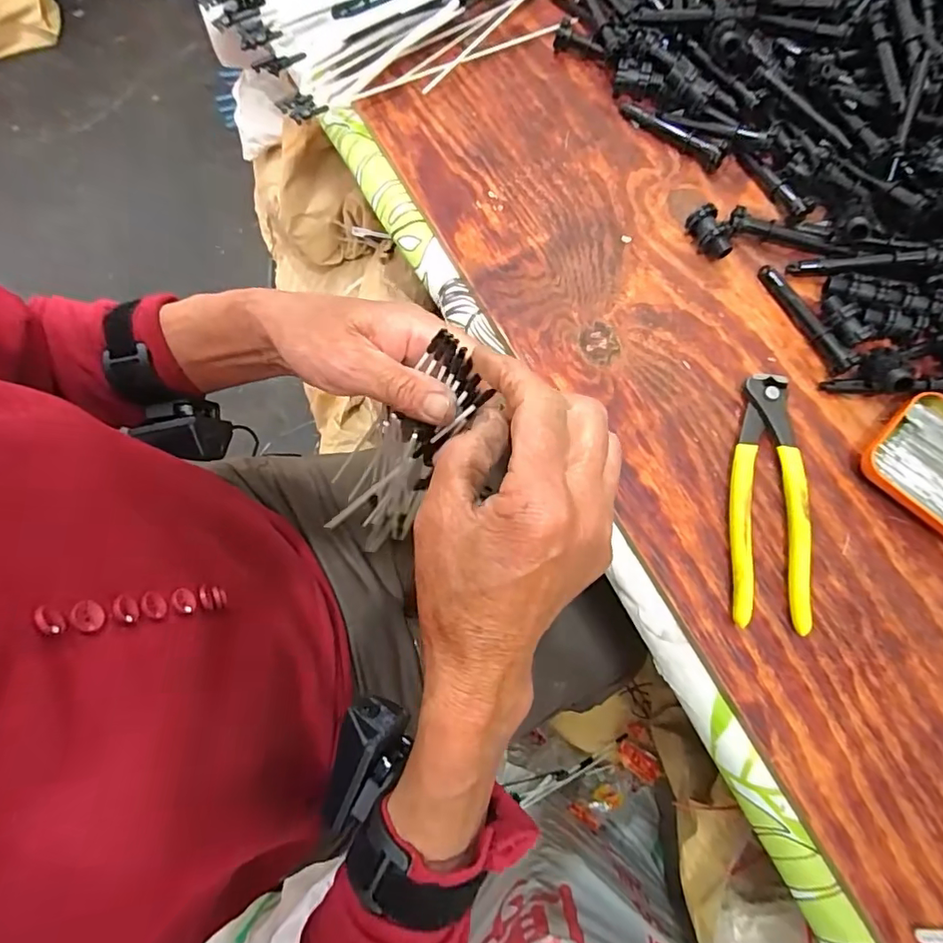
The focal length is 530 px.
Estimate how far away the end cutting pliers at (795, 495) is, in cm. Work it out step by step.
Edge pixels: (748, 377), (748, 625)
Physical size across the view ~ 16.3 cm
Size in pixels = 625 - 377 = 248 px
Depth = focal length * physical size / size in pixels = 530 * 16.3 / 248 = 34.8 cm
